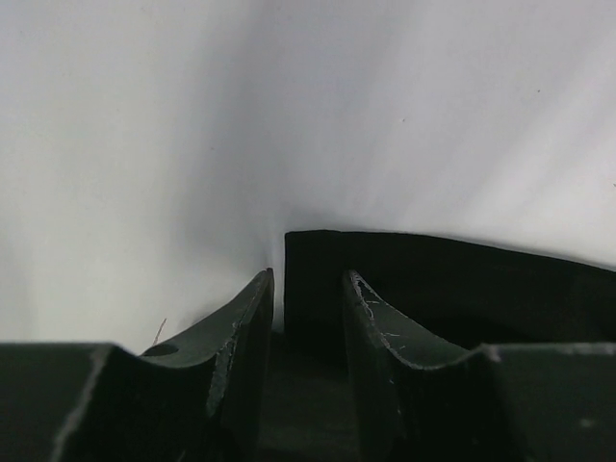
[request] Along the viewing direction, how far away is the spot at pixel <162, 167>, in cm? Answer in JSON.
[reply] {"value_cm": 13.7}
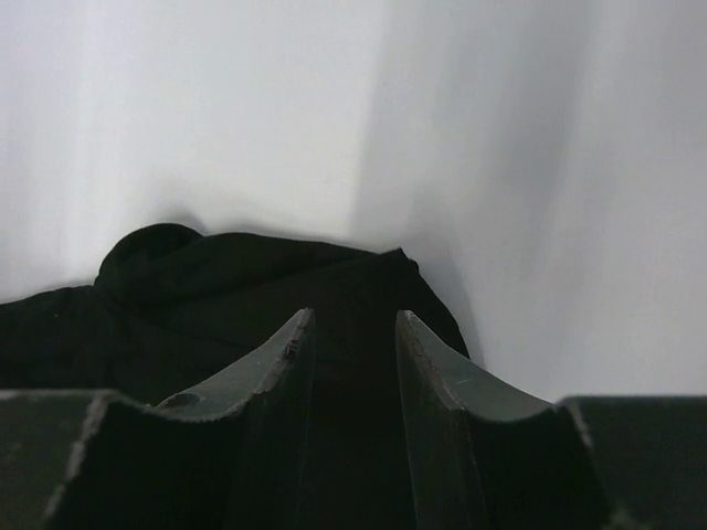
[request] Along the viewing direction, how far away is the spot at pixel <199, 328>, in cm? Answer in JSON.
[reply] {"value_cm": 24.2}
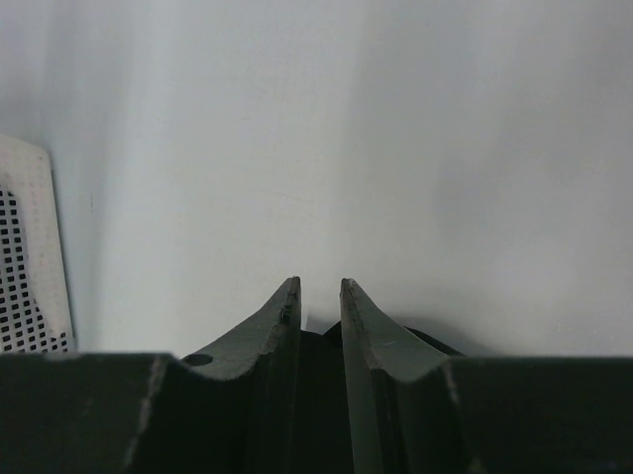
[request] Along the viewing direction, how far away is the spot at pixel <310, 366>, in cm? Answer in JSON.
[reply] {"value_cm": 31.6}
